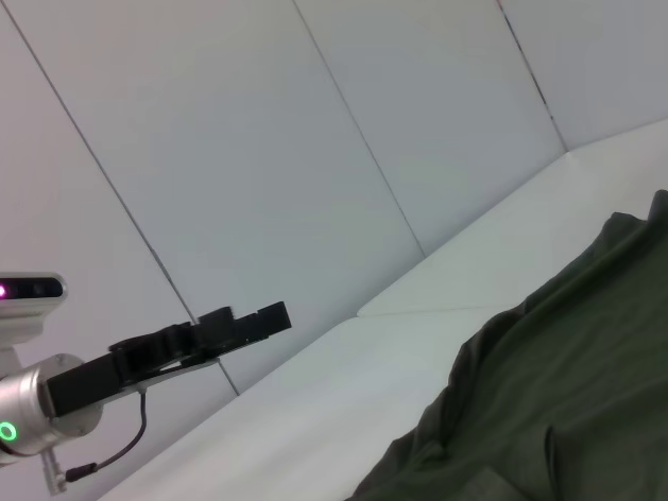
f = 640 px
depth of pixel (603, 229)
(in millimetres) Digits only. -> 673
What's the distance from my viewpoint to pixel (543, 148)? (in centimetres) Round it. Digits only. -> 117
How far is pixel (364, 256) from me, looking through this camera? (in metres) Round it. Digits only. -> 1.01
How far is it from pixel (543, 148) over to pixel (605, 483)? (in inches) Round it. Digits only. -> 36
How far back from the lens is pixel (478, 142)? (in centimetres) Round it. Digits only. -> 112
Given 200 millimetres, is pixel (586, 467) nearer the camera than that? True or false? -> false
